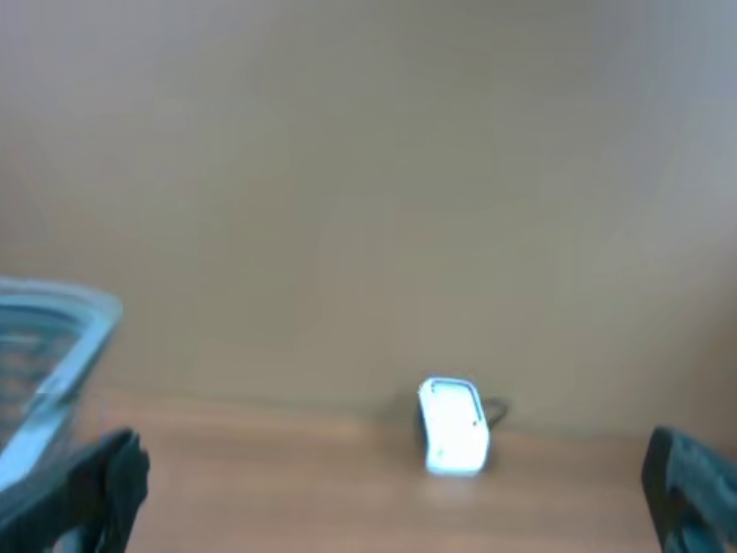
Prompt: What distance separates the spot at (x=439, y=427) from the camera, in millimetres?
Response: 705 millimetres

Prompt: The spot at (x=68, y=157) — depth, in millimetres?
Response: 673 millimetres

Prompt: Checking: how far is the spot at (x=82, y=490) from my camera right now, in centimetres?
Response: 7.9 centimetres

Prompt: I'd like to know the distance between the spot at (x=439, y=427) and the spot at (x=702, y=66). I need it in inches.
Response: 25.9 inches

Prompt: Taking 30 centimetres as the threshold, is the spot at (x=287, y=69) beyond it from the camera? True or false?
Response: true

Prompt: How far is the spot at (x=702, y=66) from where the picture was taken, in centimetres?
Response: 70.7 centimetres

